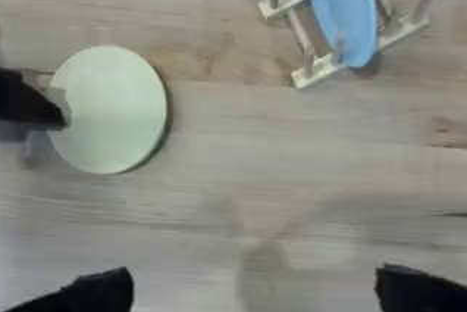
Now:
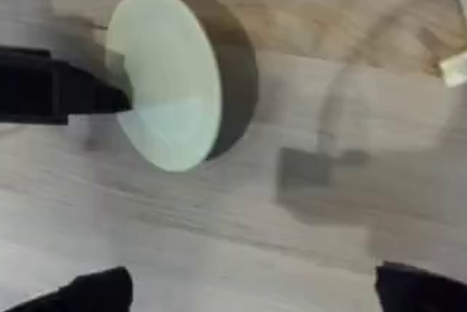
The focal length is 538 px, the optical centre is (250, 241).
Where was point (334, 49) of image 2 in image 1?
[220, 74]
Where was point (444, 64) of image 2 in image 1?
[294, 73]
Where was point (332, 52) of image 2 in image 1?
[219, 76]
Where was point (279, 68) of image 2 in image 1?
[184, 91]
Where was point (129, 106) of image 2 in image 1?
[68, 125]
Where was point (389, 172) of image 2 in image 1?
[268, 156]
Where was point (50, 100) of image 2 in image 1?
[11, 99]
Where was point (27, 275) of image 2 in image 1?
out of view
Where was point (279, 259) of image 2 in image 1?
[194, 237]
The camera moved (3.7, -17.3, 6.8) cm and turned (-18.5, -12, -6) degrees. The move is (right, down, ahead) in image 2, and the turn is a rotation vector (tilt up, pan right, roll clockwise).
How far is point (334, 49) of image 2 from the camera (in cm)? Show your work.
In image 1: (220, 74)
Lens distortion: small
With the camera's turn undone = (220, 74) rotated by (18.5, 12, 6) degrees = (371, -147)
Parallax in y = -147 − 49 = -196 px
Pixels from centre = -147 − 241 = -388 px
Depth = (focal length × move down − pixels from centre × move ahead) / parallax = (538 × (-17.3) − (-388) × 6.8) / (-196) = (-9307.4 − (-2638.4)) / (-196) = -6669 / (-196) = 34.0 cm
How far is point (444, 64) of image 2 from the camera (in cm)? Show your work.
In image 1: (294, 73)
Lens distortion: small
With the camera's turn undone = (294, 73) rotated by (18.5, 12, 6) degrees = (464, -149)
Parallax in y = -149 − 64 = -213 px
Pixels from centre = -149 − 241 = -390 px
Depth = (focal length × move down − pixels from centre × move ahead) / parallax = (538 × (-17.3) − (-390) × 6.8) / (-213) = (-9307.4 − (-2652)) / (-213) = -6655.4 / (-213) = 31.2 cm
